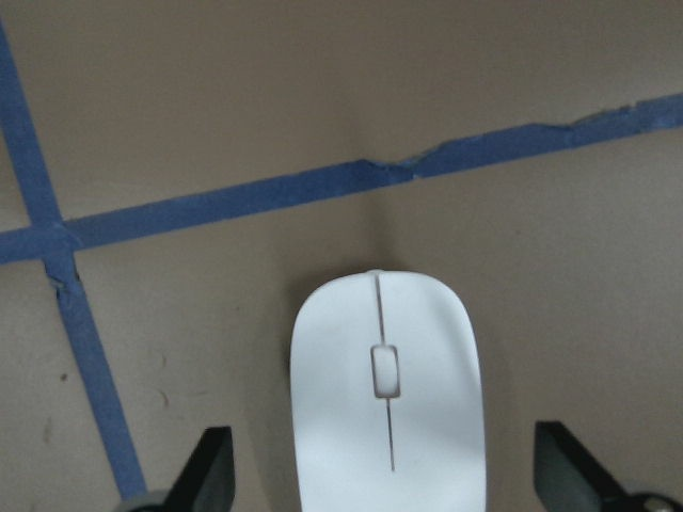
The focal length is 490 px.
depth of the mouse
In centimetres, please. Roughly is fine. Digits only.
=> 15
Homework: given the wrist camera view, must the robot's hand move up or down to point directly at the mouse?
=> up
